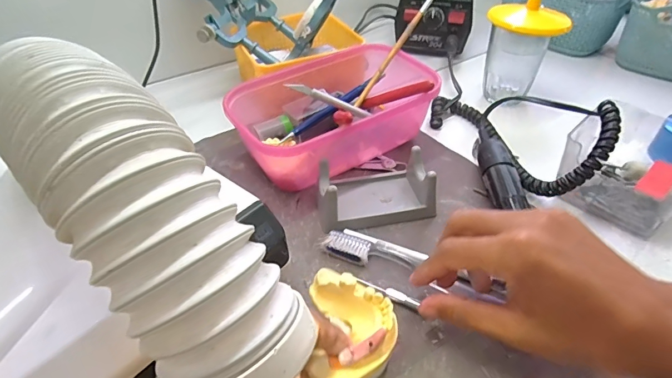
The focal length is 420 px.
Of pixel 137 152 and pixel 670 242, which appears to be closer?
pixel 137 152

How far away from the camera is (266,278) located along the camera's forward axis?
159 millimetres

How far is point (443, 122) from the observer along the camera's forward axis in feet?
1.55

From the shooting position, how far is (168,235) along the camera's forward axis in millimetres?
138

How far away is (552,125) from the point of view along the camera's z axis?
0.44 metres

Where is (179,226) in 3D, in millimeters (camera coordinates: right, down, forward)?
(-53, 13, 142)

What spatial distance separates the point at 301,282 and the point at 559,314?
6.59 inches

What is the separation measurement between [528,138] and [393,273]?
256 millimetres

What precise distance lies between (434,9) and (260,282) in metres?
0.51

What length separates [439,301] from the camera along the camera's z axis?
0.26 meters

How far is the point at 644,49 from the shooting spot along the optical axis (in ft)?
1.79

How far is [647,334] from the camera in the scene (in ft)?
0.67

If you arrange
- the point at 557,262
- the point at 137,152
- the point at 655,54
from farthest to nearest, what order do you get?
1. the point at 655,54
2. the point at 557,262
3. the point at 137,152

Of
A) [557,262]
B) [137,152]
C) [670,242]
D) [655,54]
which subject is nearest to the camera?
[137,152]

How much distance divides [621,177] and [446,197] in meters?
0.16

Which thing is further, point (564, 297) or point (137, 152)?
point (564, 297)

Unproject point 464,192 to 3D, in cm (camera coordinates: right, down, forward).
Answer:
(11.7, 0.3, 38.0)

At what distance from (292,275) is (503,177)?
19.4cm

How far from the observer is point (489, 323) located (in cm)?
23.7

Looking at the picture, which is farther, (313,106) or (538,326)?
(313,106)

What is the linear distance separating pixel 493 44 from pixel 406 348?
14.31 inches

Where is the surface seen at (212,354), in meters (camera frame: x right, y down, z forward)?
(-0.042, 0.057, 0.143)

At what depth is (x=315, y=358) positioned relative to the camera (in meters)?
0.23
